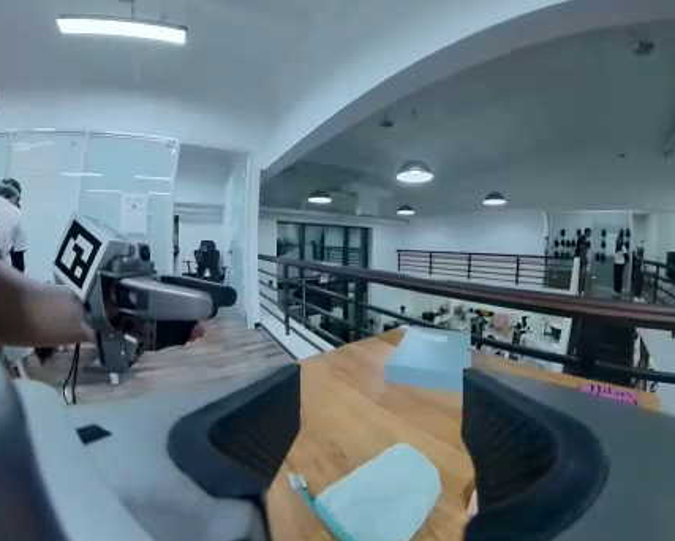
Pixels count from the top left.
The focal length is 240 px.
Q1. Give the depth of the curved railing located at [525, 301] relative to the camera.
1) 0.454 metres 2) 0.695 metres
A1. 2

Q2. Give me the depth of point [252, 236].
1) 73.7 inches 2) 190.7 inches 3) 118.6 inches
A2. 3

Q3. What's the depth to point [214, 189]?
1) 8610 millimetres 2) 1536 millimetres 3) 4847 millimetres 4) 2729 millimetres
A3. 3

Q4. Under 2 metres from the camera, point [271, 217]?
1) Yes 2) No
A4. 2

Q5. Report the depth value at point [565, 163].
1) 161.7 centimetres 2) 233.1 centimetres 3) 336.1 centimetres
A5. 3

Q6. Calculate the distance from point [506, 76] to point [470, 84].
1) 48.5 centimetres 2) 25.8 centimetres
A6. 1

